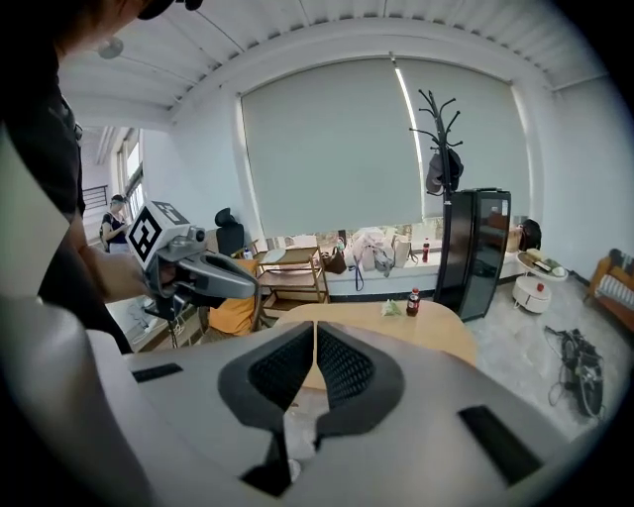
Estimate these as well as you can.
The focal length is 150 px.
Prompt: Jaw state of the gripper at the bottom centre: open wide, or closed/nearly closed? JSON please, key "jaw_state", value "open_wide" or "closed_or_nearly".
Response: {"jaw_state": "closed_or_nearly"}

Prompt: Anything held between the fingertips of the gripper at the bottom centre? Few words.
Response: No, nothing between the tips

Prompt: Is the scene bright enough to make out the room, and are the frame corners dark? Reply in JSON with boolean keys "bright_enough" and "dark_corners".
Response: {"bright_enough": true, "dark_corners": true}

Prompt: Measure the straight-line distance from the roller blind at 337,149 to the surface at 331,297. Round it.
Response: 1.5 m

